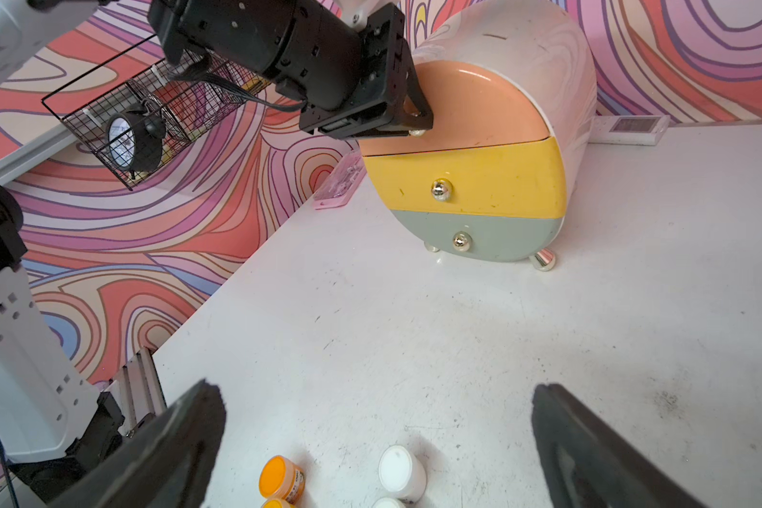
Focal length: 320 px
end effector approach offset of the yellow drawer seen at (506, 180) (inches)	9.0
lateral correction for the yellow drawer seen at (506, 180)	right
